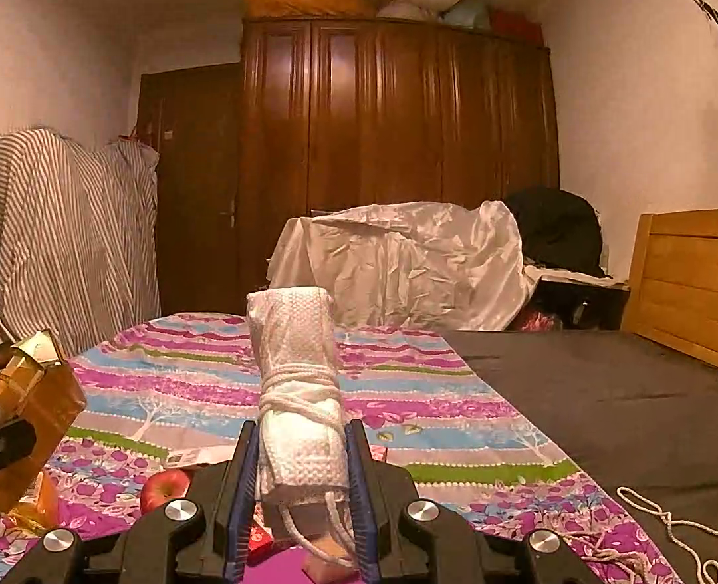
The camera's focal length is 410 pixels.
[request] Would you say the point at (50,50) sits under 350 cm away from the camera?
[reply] Yes
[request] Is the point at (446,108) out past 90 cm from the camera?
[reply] Yes
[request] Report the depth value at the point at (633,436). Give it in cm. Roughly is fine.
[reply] 58
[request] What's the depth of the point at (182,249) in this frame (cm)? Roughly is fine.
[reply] 260
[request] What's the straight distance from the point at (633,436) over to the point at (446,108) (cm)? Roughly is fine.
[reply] 204
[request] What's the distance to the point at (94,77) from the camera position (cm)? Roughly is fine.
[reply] 198
